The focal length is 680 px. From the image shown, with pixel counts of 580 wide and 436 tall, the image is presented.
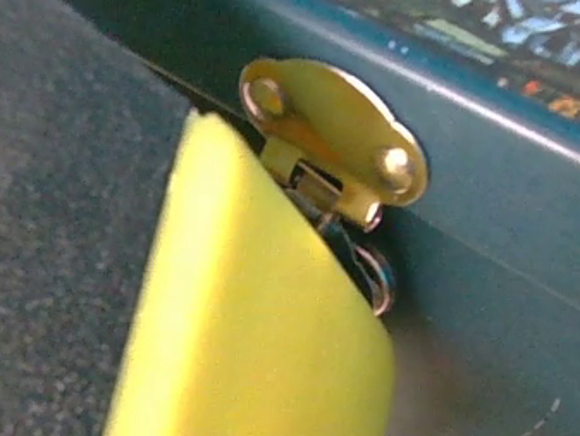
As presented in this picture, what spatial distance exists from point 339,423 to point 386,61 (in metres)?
0.037

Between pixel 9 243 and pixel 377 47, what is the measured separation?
3.8cm

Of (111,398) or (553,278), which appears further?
(553,278)

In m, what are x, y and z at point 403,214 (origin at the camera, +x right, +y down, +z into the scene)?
(0.013, 0.000, 0.078)

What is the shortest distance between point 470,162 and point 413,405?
46 millimetres

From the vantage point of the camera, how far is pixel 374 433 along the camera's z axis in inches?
3.08

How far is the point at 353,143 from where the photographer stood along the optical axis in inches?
2.81

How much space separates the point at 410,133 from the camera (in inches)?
2.65

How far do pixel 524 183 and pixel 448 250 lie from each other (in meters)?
0.016

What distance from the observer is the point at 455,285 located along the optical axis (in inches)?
3.14

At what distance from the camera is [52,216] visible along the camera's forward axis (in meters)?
0.047

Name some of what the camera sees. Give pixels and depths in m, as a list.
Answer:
- riveted brass plate (334, 135): 0.072 m

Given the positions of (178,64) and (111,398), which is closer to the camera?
(111,398)

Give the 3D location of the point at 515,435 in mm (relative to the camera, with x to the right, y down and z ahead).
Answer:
(31, 30, 89)

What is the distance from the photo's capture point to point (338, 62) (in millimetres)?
68

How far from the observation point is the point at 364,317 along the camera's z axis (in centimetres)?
7.2

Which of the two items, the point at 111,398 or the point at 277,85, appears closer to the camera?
the point at 111,398

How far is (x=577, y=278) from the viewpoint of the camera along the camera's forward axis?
65mm
